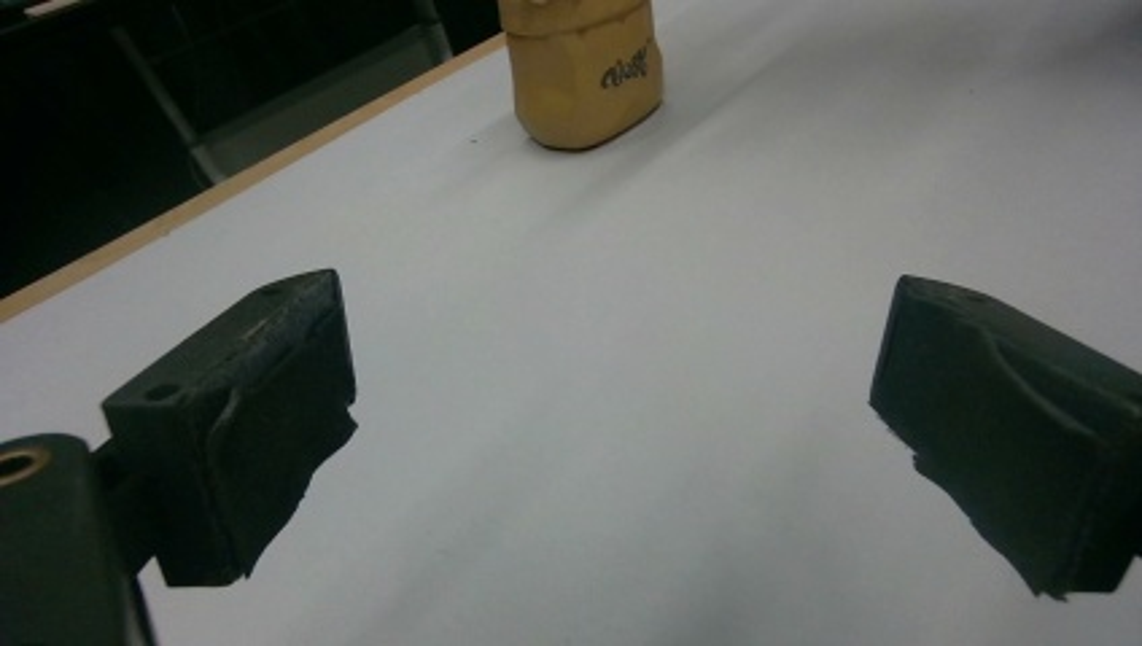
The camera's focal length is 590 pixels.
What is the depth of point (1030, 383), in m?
0.067
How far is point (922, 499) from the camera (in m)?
0.139
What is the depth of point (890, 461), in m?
0.148
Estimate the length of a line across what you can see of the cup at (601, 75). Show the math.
Actual size ~ 8.1 cm
Edge pixels: (513, 75), (663, 75)
Size in pixels = 663 - 513 = 150 px
